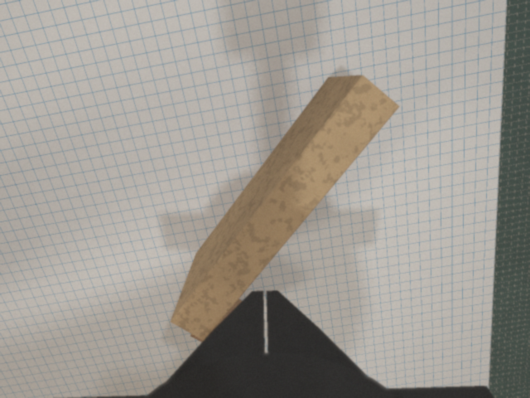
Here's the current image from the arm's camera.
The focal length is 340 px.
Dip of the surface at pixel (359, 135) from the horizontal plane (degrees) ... 0 deg
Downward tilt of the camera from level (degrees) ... 71 deg
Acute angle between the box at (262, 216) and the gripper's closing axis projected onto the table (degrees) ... 52 deg
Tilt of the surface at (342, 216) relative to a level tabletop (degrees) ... 0 deg
